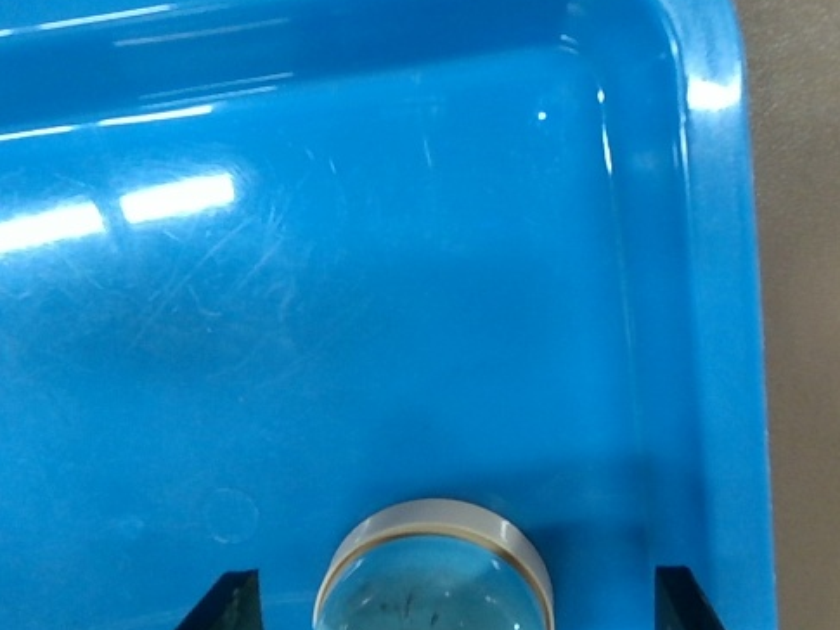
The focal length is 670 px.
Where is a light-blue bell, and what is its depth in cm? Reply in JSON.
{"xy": [435, 618], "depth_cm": 15.1}
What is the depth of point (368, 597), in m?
0.15
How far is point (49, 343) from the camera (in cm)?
17.5
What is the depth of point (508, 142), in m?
0.16
